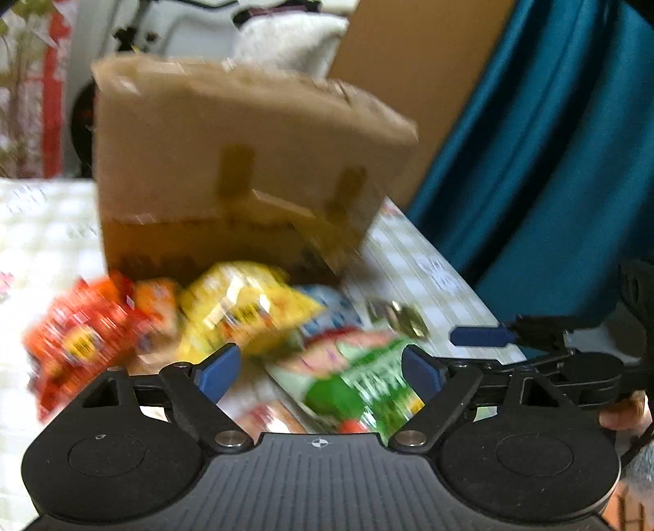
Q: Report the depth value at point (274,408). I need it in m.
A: About 0.225 metres.
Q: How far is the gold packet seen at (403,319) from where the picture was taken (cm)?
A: About 36.1 centimetres.
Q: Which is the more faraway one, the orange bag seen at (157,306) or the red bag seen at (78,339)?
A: The orange bag.
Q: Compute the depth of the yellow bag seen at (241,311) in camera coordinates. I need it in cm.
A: About 20.8 centimetres.
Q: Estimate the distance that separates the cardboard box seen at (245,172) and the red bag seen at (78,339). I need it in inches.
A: About 7.0 inches.
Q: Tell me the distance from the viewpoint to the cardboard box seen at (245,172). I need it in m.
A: About 0.223 metres.
